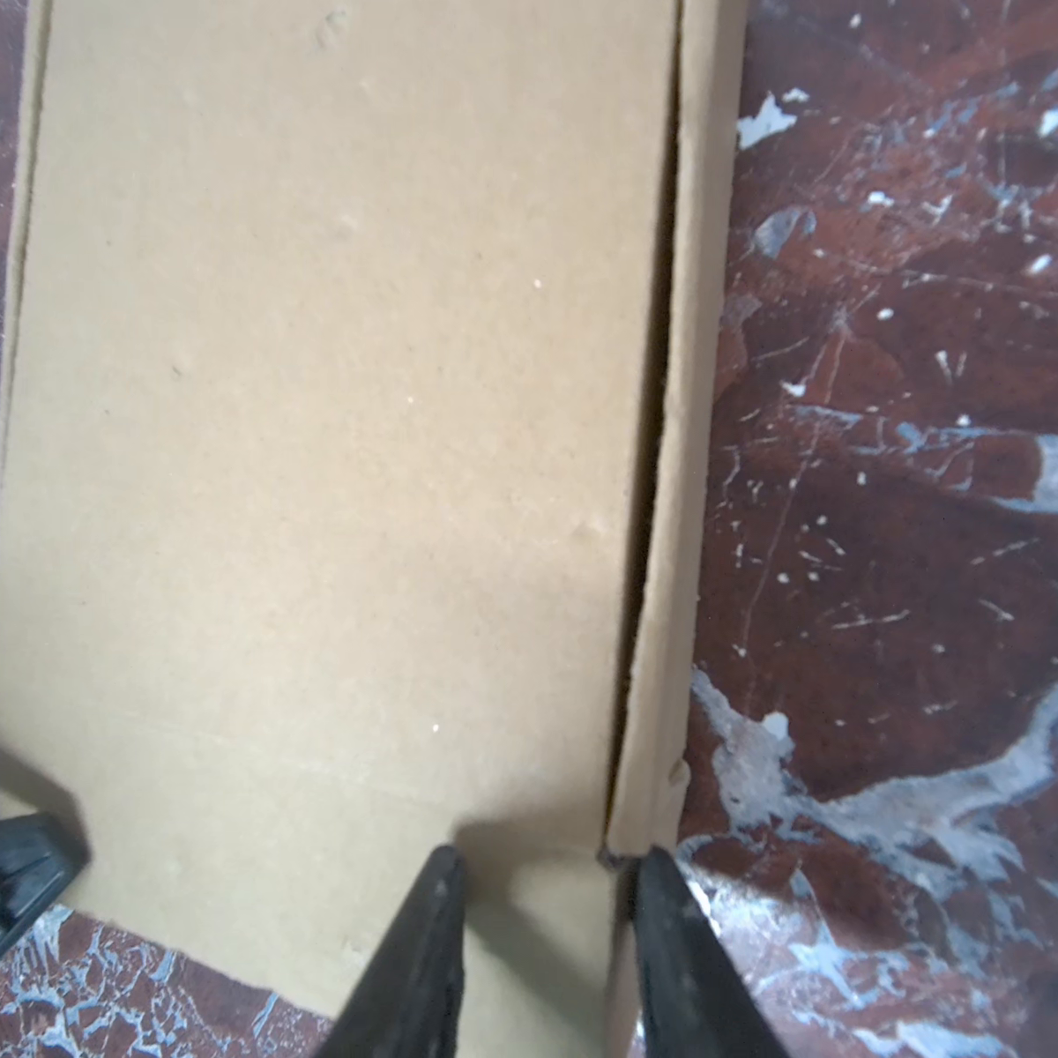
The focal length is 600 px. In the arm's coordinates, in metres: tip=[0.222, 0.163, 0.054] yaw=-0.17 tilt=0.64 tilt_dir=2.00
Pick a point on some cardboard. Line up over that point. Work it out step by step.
Cardboard: at (348, 519)
Where the gripper would land: (534, 875)
Gap right in the picture ≈ -0.030 m
Gap up in the picture ≈ 0.053 m
Picture right, in the arm's axes = (cos(yaw), sin(yaw)) = (cos(-0.17), sin(-0.17)) = (0.986, -0.169)
Picture up, in the arm's axes = (-sin(yaw), cos(yaw)) = (0.169, 0.986)
Move = gap right × picture right + gap up × picture up = -0.030 × (0.986, -0.169) + 0.053 × (0.169, 0.986) = (-0.021, 0.057) m
New position = tip + move = (0.222, 0.163) + (-0.021, 0.057) = (0.201, 0.220) m
Length of the move = √((-0.021)² + 0.057²) = 0.061 m
Lined up before the move (within 0.02 m)? 0.061 ≥ 0.02, so no
